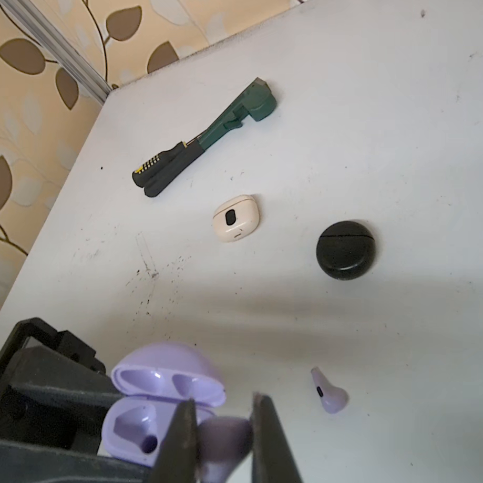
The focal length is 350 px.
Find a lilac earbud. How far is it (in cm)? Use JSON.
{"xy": [334, 396], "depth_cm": 25.6}
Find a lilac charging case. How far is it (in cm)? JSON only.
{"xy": [166, 374], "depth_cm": 13.8}
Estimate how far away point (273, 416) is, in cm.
8.3
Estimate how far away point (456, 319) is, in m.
0.247
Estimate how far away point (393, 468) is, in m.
0.225
